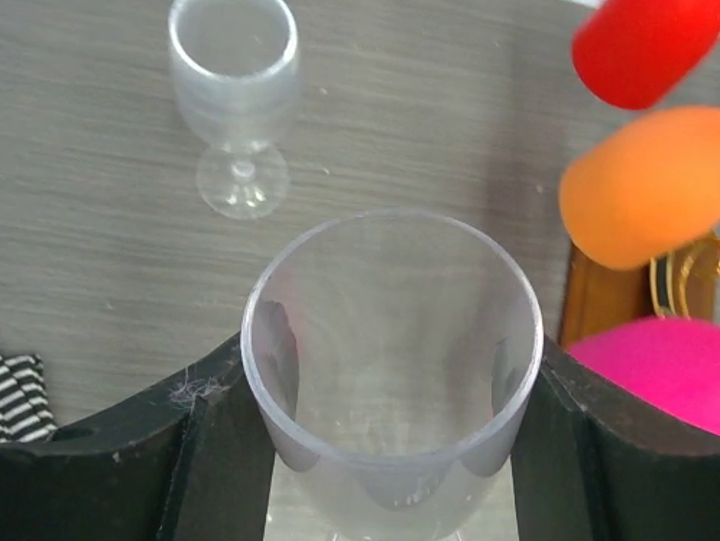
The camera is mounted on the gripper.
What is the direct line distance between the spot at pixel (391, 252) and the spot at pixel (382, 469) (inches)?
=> Around 2.2 in, point to point.
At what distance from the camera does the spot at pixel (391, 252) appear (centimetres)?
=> Looks like 13.8 cm.
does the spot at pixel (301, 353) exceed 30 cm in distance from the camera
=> no
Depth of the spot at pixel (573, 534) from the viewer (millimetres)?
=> 81 mm or so.
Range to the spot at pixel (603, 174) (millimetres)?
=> It's about 316 mm away.
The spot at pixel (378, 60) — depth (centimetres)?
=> The camera is 49.0 cm from the spot at pixel (378, 60).
